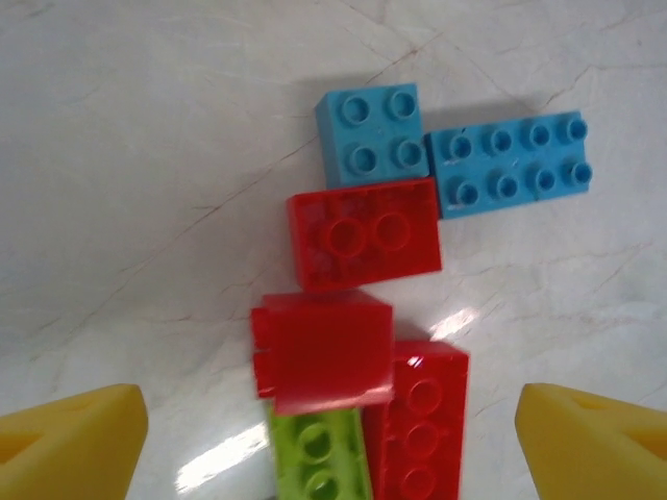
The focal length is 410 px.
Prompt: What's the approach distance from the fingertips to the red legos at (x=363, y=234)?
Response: Around 2.1 in

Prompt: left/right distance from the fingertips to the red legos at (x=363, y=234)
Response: Right 0.4 in

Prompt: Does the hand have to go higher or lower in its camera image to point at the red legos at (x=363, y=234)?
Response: Up

